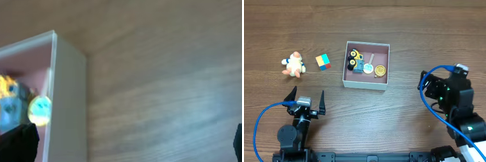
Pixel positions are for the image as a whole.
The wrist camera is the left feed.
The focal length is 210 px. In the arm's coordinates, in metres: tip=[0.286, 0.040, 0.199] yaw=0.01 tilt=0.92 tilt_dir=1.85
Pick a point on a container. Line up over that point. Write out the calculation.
Container: at (67, 105)
Going straight down, the gripper lands at: (185, 151)
Gap right in the picture: about -0.155 m
Gap up in the picture: about 0.059 m
Picture right, in the arm's axes = (cos(yaw), sin(yaw)) = (cos(0.01), sin(0.01)) = (1.000, 0.010)
Picture up, in the arm's axes = (-sin(yaw), cos(yaw)) = (-0.010, 1.000)
Move = gap right * picture right + gap up * picture up = -0.155 * (1.000, 0.010) + 0.059 * (-0.010, 1.000) = (-0.156, 0.057) m
Target = tip + move = (0.286, 0.040) + (-0.156, 0.057) = (0.130, 0.097) m
Distance to move = sqrt((-0.156)^2 + 0.057^2) = 0.166 m
Lined up to begin with (within 0.02 m)? 0.166 >= 0.02, so no
